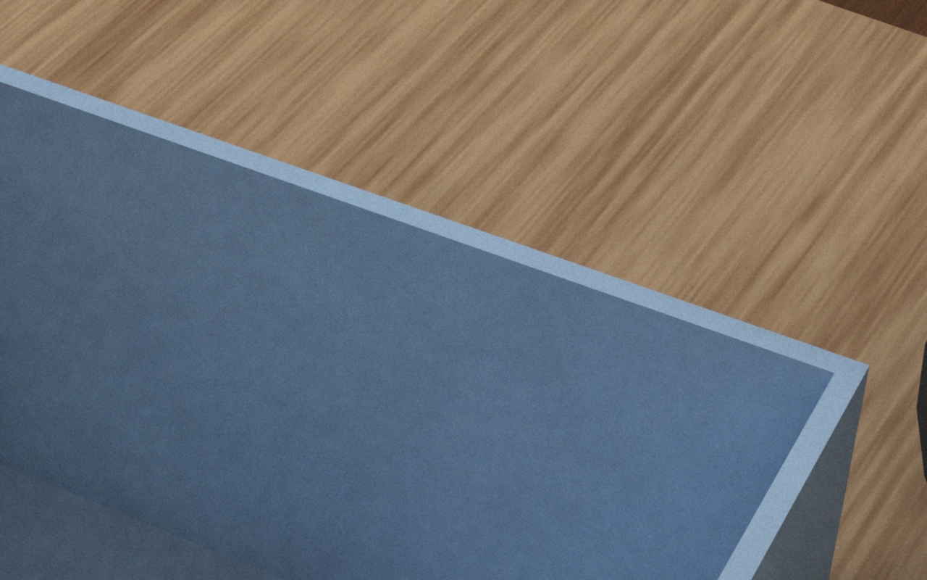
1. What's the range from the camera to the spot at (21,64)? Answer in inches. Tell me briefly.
The spot at (21,64) sits about 27.5 inches away.
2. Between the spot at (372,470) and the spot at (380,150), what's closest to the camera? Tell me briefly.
The spot at (372,470) is nearer the lens.
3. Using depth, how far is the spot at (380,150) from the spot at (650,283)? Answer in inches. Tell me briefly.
It's about 3.5 inches.
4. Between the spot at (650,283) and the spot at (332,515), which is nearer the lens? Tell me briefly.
Pretty sure it's the spot at (332,515).
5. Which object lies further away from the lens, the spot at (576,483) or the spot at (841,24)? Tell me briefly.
It would be the spot at (841,24).
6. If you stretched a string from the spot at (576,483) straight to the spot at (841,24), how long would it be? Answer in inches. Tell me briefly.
Close to 10.9 inches.
